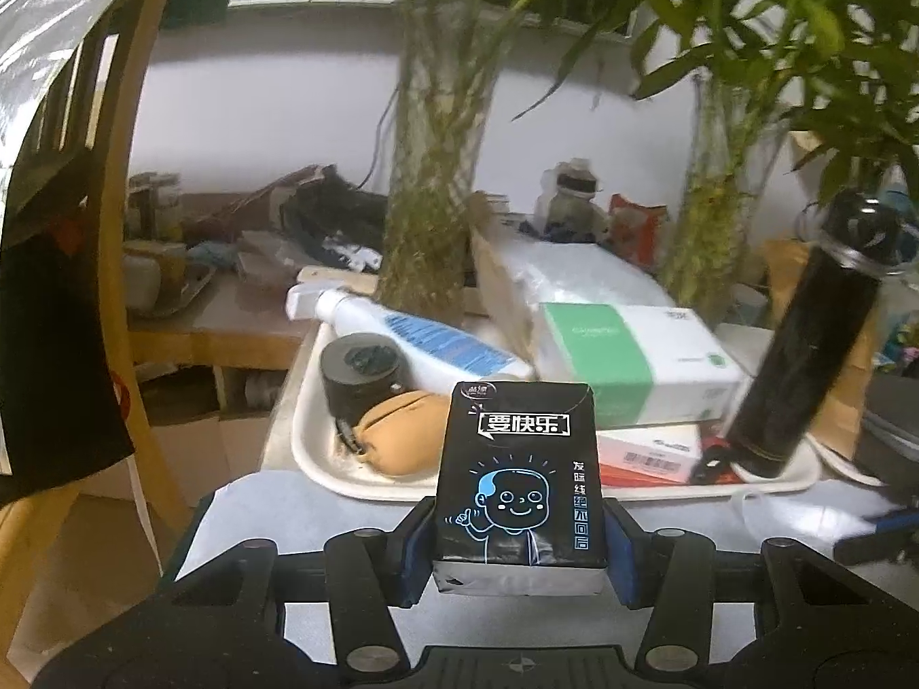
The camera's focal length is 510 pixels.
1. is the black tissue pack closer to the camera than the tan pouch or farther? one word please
closer
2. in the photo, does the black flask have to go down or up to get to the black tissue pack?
down
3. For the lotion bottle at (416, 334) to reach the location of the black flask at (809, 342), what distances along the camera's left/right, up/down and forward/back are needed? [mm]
292 to the right / 6 down / 42 back
